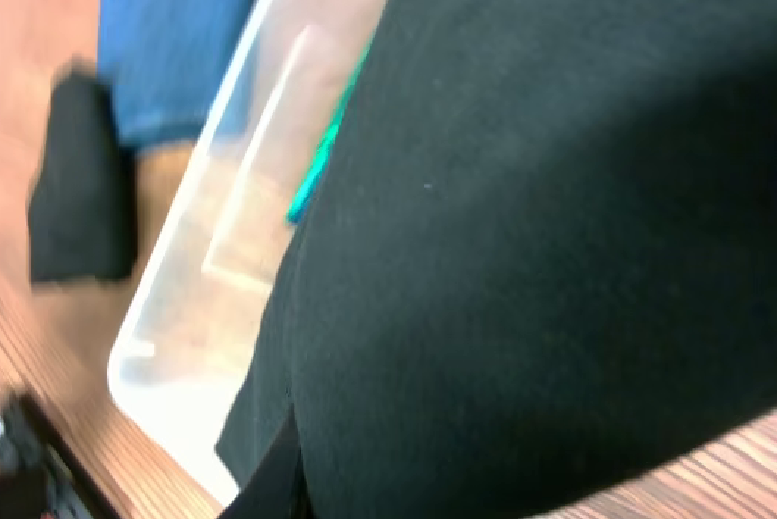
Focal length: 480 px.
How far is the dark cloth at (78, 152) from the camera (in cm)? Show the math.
Actual span ~ 23.2 cm
Edge pixels: (76, 68), (83, 275)
Span in pixels = sqrt((83 - 76)**2 + (275 - 68)**2) = 207 px
Distance from the camera = focal length * actual span / span in pixels = 480 * 23.2 / 207 = 53.8 cm
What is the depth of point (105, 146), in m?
0.522
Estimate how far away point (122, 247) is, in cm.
51.8
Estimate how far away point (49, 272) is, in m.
0.551
